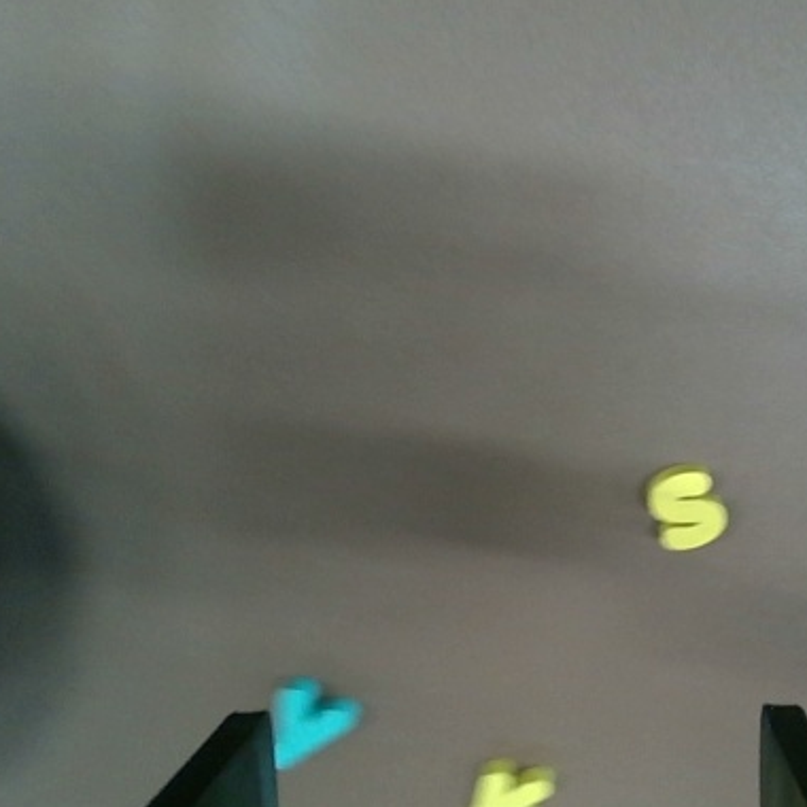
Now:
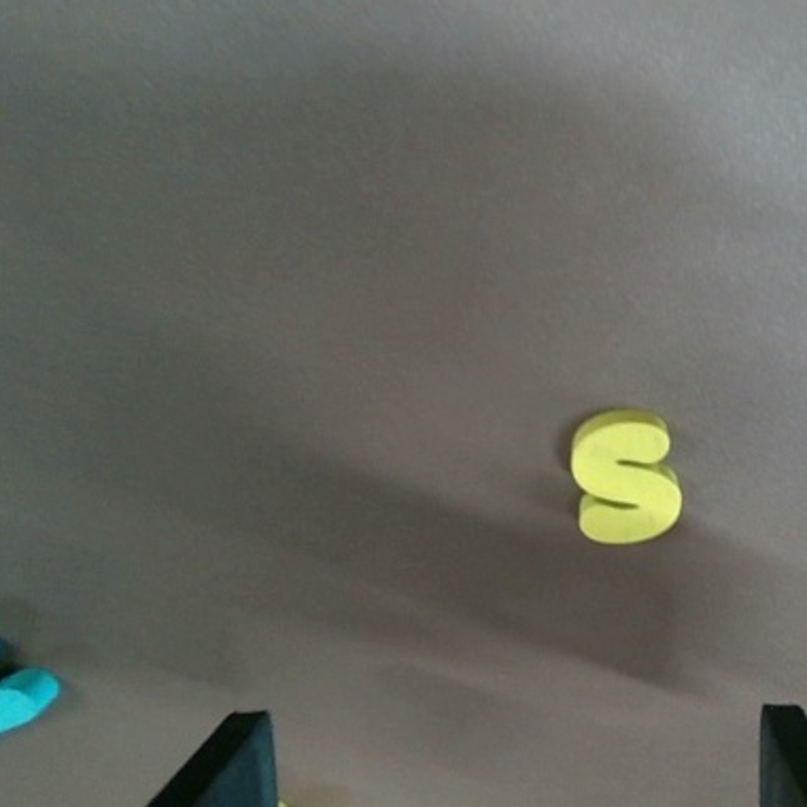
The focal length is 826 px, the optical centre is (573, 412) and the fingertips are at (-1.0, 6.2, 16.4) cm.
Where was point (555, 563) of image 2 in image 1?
[649, 569]
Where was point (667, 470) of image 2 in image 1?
[715, 497]
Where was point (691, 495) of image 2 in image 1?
[731, 510]
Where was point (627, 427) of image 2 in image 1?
[681, 476]
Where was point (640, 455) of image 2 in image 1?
[693, 492]
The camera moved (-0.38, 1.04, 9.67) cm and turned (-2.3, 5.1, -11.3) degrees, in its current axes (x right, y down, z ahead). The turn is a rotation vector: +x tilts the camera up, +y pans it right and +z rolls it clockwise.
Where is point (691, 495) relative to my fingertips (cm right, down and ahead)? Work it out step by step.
In image 1: (731, 510)
Lens distortion: small
Corrected for the turn = (731, 510) rotated by (2.3, -5.1, 11.3) degrees = (637, 497)
Disparity in x = 637 - 691 = -54 px
Pixels from centre = 637 - 573 = 64 px
Depth = (focal length * move right - pixels from centre * move ahead) / disparity = (826 * (-0.38) - 64 * 9.67) / (-54) = (-313.88 - 618.88) / (-54) = -932.76 / (-54) = 17.3 cm
Right of the camera = (x - centre x) * depth / focal length = (691 - 573) * 17.3 / 826 = 2.5 cm
Down from the camera = (y - centre y) * depth / focal length = (495 - 412) * 17.3 / 826 = 1.7 cm
Offset = (right, down, depth) - fingertips = (2.5, 1.7, 17.3) - (-1.0, 6.2, 16.4) = (3.5, -4.5, 0.9) cm
Between the fingers? no
